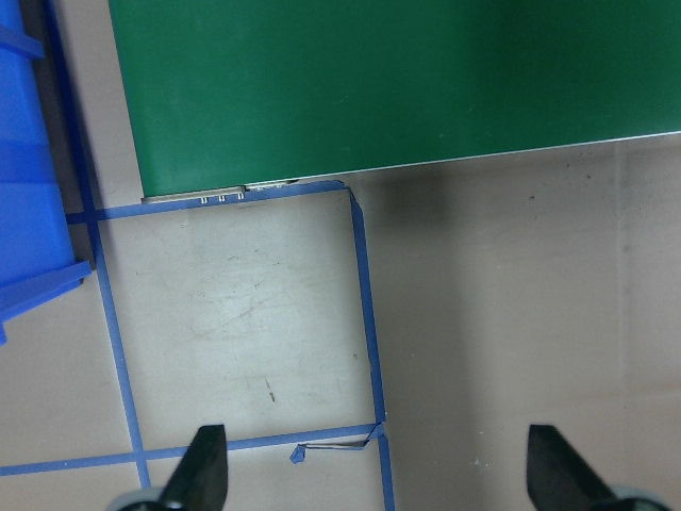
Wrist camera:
**How far from the camera would you say the surface at <171, 344> is?
1) 18.4 inches 2) 51.5 inches 3) 86.0 inches 4) 30.8 inches**
1) 18.4 inches

**How far from the camera would you say the surface at <415, 174> is?
1) 36.8 inches 2) 17.6 inches 3) 77.0 inches 4) 8.4 inches**
2) 17.6 inches

**How far from the camera would you say the surface at <638, 265> is?
1) 18.3 inches 2) 9.3 inches**
1) 18.3 inches

**How far from the camera would you say the surface at <162, 170> is?
1) 29.1 inches 2) 14.7 inches**
2) 14.7 inches

**How far from the camera would you say the surface at <602, 231> is?
1) 9.1 inches 2) 18.0 inches**
2) 18.0 inches

**How far from the camera would you say the surface at <165, 400> is?
1) 11.7 inches 2) 30.3 inches 3) 48.7 inches 4) 18.8 inches**
4) 18.8 inches

